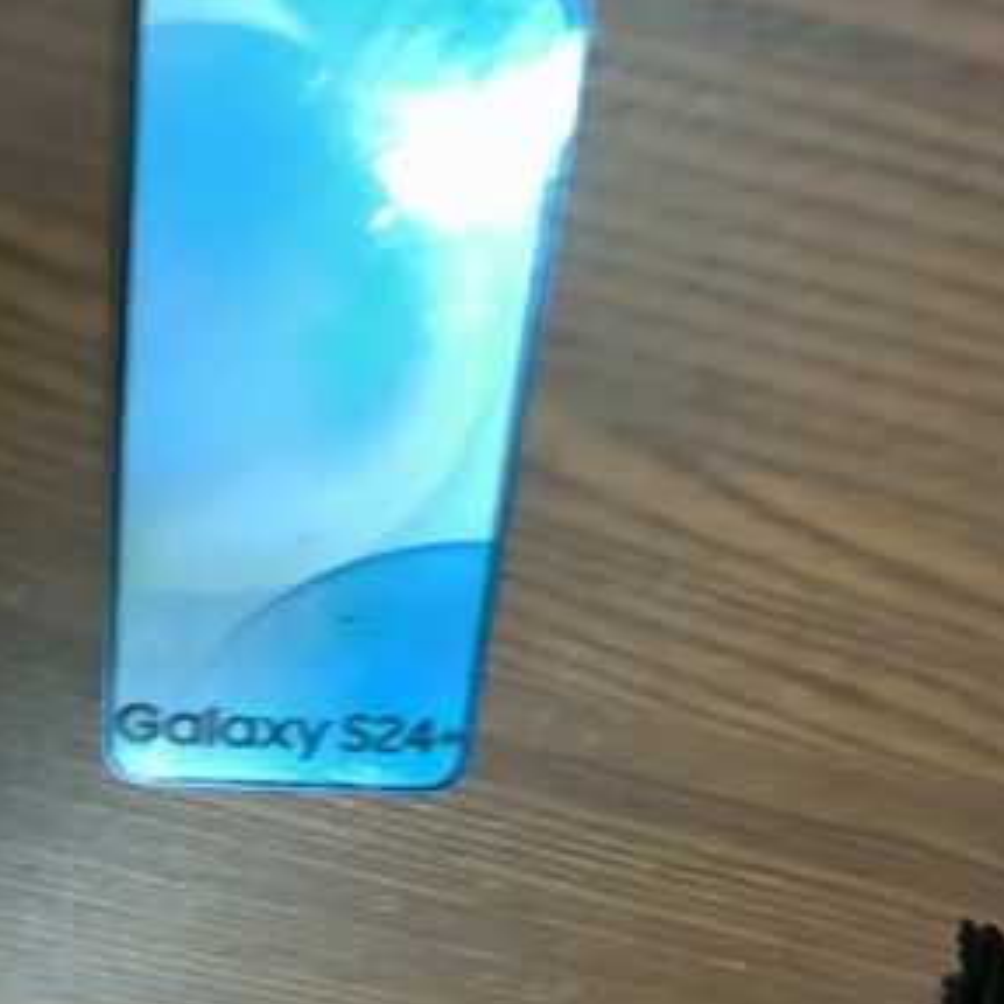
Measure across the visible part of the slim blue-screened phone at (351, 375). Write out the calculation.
True span: about 7.3 cm
Endpoints: (124, 365), (523, 384)
Span in the image = sqrt((523 - 124)^2 + (384 - 365)^2) = 399 px
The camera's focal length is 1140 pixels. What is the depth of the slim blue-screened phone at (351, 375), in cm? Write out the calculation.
Depth = focal length * true span / span in the image = 1140 * 7.3 / 399 = 20.9 cm
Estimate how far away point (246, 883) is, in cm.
25.5
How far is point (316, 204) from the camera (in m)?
0.20
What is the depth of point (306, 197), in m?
0.20
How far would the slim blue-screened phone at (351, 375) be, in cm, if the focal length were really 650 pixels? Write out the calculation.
Depth = focal length * true span / span in the image = 650 * 7.3 / 399 = 11.9 cm
